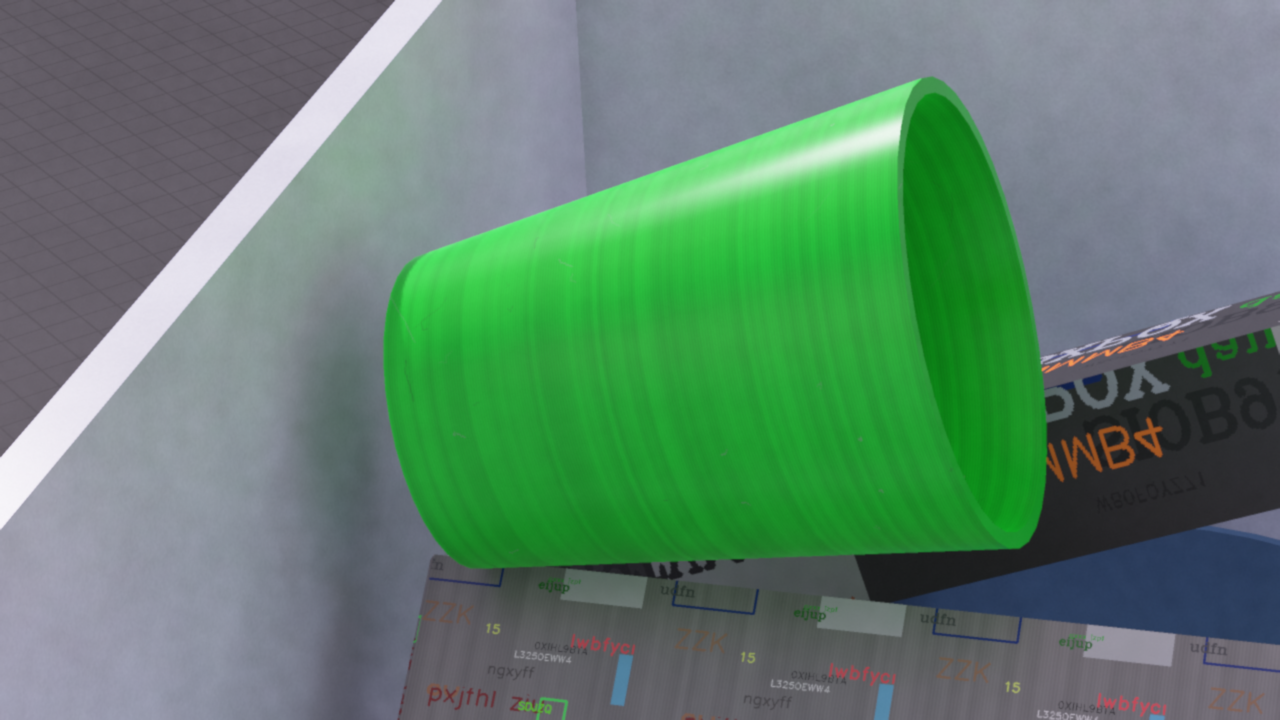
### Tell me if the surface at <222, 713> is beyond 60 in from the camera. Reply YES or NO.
NO.

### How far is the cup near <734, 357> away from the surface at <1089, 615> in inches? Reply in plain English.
approx 8.1 in

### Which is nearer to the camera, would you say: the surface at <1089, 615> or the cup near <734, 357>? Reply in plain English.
The cup near <734, 357> is nearer.

